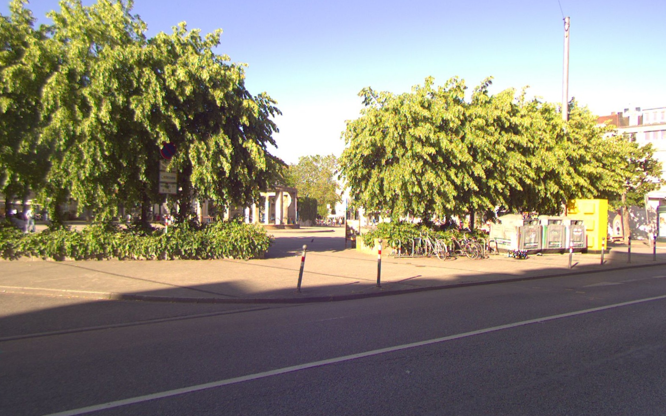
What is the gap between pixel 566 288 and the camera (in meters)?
9.44

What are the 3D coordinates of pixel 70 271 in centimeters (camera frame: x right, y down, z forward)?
(-632, 148, 993)

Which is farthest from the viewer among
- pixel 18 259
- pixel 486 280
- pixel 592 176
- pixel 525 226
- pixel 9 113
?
pixel 592 176

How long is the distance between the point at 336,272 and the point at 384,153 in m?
6.52

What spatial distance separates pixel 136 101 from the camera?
1186cm

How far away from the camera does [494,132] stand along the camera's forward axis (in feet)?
57.6

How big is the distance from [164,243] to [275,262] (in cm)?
363

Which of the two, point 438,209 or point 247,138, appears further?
point 438,209

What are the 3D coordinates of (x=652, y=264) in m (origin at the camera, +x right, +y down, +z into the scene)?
(11.39, 1.94, 15.24)

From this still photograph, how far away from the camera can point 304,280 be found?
987 cm

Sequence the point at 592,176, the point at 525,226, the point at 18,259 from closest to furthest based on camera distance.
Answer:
the point at 18,259
the point at 525,226
the point at 592,176

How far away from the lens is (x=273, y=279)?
974 cm

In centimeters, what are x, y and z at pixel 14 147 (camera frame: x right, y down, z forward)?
(-886, -161, 1144)

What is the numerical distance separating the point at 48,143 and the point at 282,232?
52.3 ft

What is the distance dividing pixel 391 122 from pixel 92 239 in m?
10.7

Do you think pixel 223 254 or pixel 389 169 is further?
pixel 389 169

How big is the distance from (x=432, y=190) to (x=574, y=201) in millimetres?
9027

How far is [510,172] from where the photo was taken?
59.7 ft

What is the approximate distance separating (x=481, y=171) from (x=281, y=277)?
1117cm

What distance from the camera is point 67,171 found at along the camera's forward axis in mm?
11785

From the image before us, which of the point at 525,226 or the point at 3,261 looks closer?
the point at 3,261

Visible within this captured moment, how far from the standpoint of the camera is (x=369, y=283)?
9.58 meters

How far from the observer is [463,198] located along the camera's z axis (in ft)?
65.7
